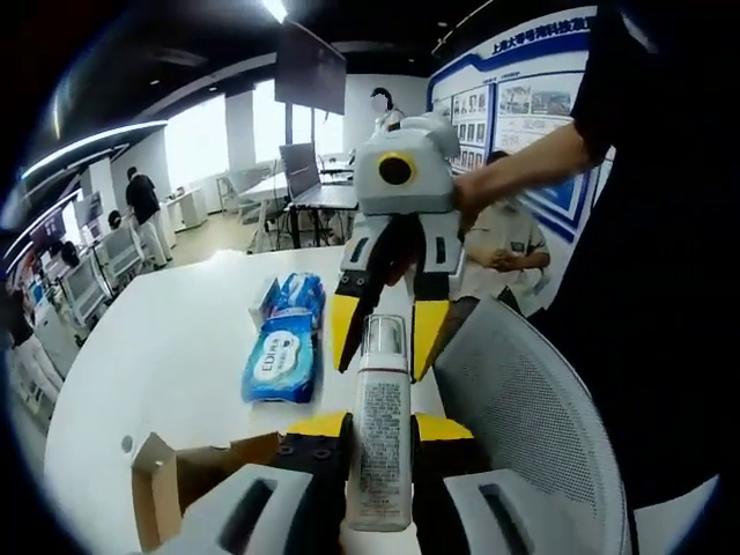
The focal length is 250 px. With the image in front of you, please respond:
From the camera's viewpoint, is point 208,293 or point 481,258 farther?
point 481,258

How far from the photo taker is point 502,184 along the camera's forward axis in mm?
225

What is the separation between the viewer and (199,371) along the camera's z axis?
1.199 ft

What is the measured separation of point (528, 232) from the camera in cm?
98.9

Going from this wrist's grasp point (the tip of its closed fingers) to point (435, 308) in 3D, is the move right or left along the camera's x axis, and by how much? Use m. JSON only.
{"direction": "right", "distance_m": 0.035}

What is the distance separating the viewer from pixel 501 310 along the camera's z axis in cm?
31.3

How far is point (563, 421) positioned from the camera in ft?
0.633

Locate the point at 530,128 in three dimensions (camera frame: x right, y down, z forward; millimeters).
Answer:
(1163, -1328, 1277)

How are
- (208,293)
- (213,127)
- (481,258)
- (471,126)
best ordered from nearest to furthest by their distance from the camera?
(208,293)
(481,258)
(471,126)
(213,127)

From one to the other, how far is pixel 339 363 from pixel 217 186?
467.6 centimetres

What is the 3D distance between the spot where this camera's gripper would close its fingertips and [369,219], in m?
0.134

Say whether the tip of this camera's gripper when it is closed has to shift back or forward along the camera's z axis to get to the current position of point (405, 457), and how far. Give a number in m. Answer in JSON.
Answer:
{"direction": "back", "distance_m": 0.040}

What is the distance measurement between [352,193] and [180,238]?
11.854ft

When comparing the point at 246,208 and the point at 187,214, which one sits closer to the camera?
the point at 246,208

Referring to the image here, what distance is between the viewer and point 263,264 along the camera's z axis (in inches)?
27.18

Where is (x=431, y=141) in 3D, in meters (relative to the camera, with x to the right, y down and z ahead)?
(0.036, -0.110, 0.142)

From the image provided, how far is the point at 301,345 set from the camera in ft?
1.269

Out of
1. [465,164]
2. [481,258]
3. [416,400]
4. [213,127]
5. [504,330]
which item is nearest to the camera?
[504,330]

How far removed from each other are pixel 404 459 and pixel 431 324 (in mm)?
76

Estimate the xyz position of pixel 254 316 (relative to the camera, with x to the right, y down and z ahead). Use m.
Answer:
(-0.247, 0.033, 0.432)

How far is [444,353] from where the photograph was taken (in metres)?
0.402

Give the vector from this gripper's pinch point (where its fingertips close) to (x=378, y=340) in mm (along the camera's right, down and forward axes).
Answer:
(1, -28, 6)

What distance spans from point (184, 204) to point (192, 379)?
4.185 m

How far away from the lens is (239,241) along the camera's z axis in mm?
2516

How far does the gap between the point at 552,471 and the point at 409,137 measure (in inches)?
14.15

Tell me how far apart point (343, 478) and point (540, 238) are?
1.266 m
